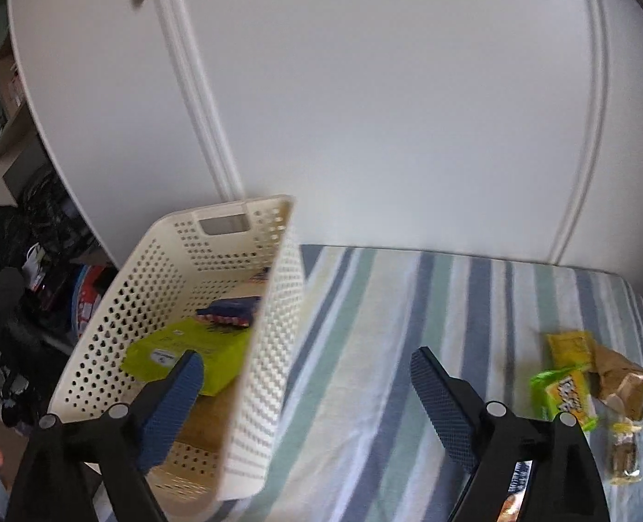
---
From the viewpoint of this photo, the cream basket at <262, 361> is 184 millimetres away.
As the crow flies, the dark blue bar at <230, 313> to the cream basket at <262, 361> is 75 millimetres.
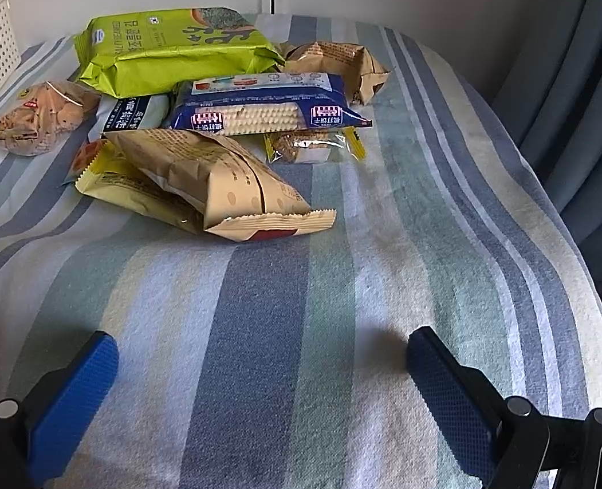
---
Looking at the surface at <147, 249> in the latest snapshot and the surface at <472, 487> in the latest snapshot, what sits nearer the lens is the surface at <472, 487> in the latest snapshot.
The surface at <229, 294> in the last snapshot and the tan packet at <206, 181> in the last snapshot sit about 45 millimetres from each other.
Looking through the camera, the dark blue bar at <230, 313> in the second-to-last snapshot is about 242 millimetres away.
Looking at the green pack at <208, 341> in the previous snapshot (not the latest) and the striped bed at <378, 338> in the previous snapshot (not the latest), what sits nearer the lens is the green pack.
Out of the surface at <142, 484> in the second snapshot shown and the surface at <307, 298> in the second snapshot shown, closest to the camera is the surface at <142, 484> in the second snapshot shown.
